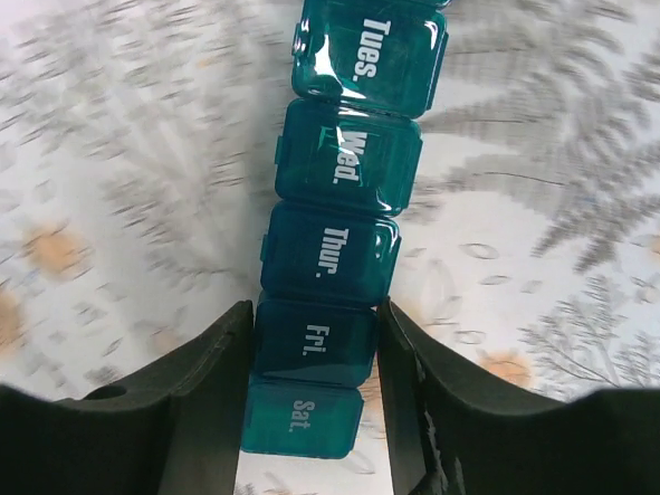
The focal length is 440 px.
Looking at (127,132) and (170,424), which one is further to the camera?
(127,132)

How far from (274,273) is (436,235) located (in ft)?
0.205

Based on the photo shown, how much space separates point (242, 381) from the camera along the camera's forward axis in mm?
121

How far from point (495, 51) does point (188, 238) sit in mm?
118

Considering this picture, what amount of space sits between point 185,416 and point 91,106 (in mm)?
109

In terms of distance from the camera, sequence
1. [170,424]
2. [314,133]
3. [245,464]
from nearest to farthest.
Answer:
1. [170,424]
2. [314,133]
3. [245,464]

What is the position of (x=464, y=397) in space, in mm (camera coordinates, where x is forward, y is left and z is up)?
(70, -21, -24)

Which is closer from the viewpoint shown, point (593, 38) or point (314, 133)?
point (314, 133)

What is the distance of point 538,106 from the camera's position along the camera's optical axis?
148mm

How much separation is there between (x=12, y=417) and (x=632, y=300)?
0.199 m

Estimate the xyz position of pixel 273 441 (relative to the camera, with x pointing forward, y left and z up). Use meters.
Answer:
(0.142, 0.019, -0.064)

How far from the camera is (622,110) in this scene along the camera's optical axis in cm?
15.2

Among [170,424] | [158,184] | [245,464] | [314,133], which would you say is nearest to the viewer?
[170,424]

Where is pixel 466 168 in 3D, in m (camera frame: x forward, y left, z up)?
(0.152, -0.047, 0.027)

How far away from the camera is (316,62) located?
0.377 feet

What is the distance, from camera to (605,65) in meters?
0.147

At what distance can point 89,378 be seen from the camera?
0.159 metres

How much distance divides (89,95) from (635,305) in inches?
8.29

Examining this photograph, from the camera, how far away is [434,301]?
164 mm

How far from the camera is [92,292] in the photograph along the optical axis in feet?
0.495

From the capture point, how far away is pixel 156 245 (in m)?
0.149

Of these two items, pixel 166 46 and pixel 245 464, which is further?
pixel 245 464

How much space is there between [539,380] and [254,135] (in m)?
0.147
